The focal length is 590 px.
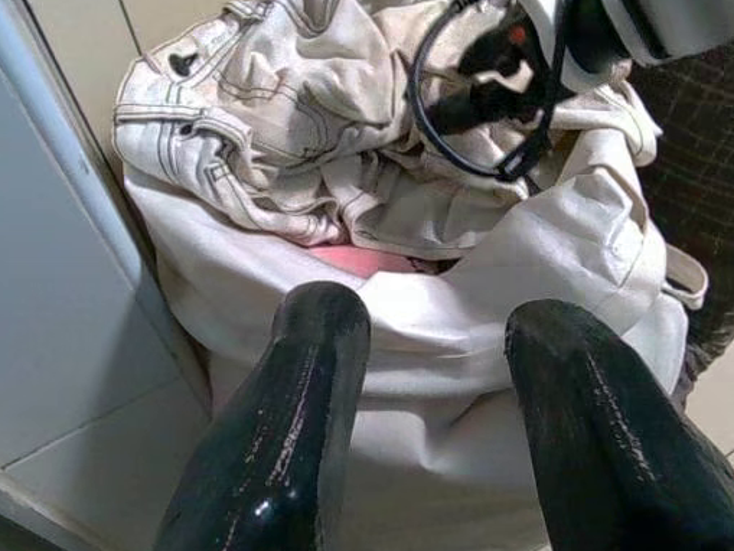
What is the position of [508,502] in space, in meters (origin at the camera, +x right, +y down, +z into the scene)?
(0.074, 0.119, 0.307)

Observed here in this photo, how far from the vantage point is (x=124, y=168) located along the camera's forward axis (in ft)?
1.078

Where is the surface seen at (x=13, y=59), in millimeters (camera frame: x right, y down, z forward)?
(-127, -78, 213)

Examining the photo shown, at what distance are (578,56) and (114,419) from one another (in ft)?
1.157

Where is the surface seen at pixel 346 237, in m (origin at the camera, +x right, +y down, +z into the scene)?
(-0.013, -0.024, 0.374)

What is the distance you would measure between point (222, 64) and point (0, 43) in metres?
0.199

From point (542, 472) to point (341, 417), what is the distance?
0.105 ft

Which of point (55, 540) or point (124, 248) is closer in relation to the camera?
point (124, 248)

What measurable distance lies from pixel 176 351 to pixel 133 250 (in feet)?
0.297

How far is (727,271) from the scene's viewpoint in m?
0.490

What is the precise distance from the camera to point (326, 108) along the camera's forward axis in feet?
1.287

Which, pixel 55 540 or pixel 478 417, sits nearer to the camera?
pixel 478 417

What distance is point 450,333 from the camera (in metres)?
0.269

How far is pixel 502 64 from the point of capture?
338 millimetres

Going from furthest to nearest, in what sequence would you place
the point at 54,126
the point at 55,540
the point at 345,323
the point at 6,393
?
the point at 55,540
the point at 6,393
the point at 54,126
the point at 345,323

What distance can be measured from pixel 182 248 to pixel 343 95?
16.2 cm

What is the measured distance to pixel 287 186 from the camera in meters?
0.375

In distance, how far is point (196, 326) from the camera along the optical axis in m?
0.318

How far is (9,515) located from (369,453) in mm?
264

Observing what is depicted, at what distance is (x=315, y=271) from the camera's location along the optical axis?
0.307 m

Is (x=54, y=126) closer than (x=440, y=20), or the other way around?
(x=54, y=126)

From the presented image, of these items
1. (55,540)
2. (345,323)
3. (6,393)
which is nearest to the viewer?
(345,323)

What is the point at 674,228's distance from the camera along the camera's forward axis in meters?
0.517
